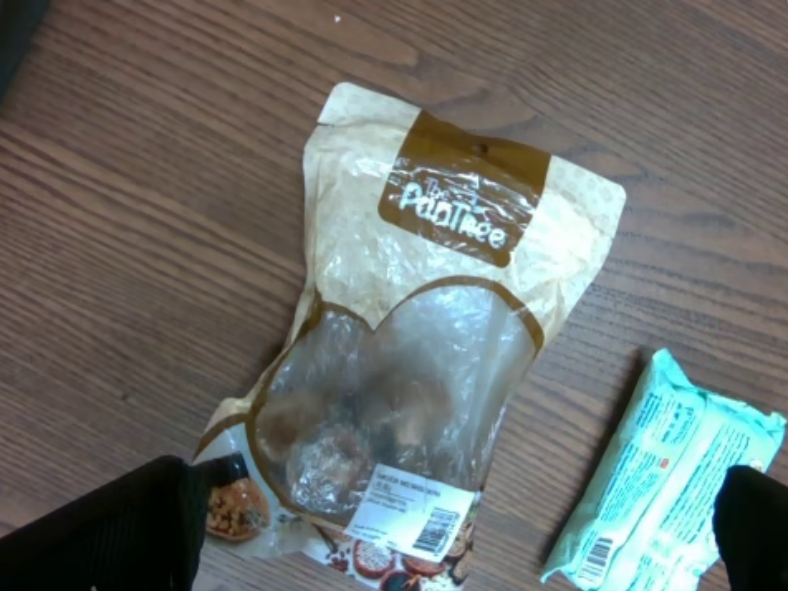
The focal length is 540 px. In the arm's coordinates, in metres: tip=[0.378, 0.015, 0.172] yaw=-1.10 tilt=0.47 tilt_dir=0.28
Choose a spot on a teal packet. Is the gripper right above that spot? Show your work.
Teal packet: pixel (636, 548)
Spot straight below the gripper: (422, 376)
Error right in the picture ≈ 0.106 m
Error up in the picture ≈ -0.088 m
Picture right, in the arm's axes = (cos(yaw), sin(yaw)) = (cos(-1.10), sin(-1.10)) = (0.454, -0.891)
Picture up, in the arm's axes = (-sin(yaw), cos(yaw)) = (0.891, 0.454)
Move = error right × picture right + error up × picture up = 0.106 × (0.454, -0.891) + (-0.088) × (0.891, 0.454) = (-0.030, -0.134) m
New position = tip + move = (0.378, 0.015) + (-0.030, -0.134) = (0.348, -0.119) m
Length of the move = √((-0.030)² + (-0.134)²) = 0.137 m
Lined up (within 0.02 m)? 0.137 ≥ 0.02, so no
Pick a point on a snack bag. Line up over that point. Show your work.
Snack bag: pixel (462, 224)
Spot straight below the gripper: (422, 376)
Error right in the picture ≈ 0.019 m
Error up in the picture ≈ 0.070 m
Picture right, in the arm's axes = (cos(yaw), sin(yaw)) = (cos(-1.10), sin(-1.10)) = (0.454, -0.891)
Picture up, in the arm's axes = (-sin(yaw), cos(yaw)) = (0.891, 0.454)
Move = error right × picture right + error up × picture up = 0.019 × (0.454, -0.891) + 0.070 × (0.891, 0.454) = (0.071, 0.015) m
New position = tip + move = (0.378, 0.015) + (0.071, 0.015) = (0.449, 0.030) m
Length of the move = √(0.071² + 0.015²) = 0.073 m
Lined up before the move (within 0.02 m)? 0.073 ≥ 0.02, so no
